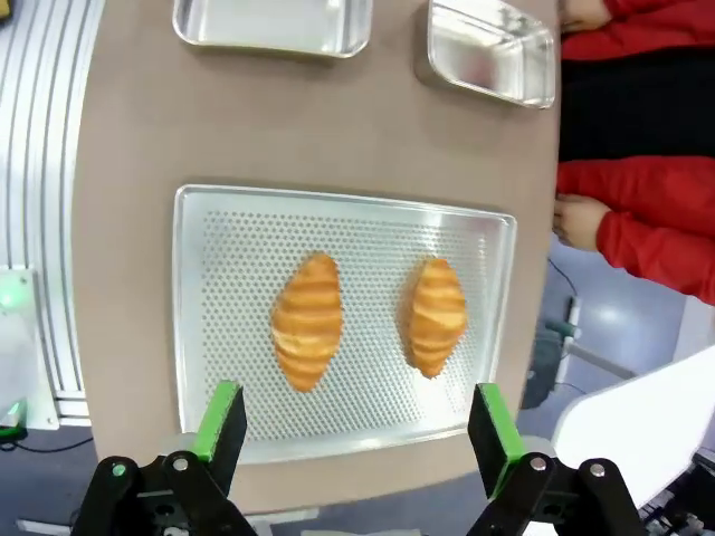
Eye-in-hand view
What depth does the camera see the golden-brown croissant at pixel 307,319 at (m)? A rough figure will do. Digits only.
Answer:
0.39
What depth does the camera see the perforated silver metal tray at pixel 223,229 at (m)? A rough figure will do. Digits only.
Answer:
0.38
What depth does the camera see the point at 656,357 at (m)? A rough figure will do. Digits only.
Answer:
2.40
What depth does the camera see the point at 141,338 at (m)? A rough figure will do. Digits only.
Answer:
0.37
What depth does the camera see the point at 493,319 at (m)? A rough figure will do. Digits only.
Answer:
0.53
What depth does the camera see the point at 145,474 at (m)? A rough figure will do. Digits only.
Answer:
0.09
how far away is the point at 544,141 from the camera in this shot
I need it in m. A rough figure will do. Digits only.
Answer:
0.51
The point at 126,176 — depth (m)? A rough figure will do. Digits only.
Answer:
0.34
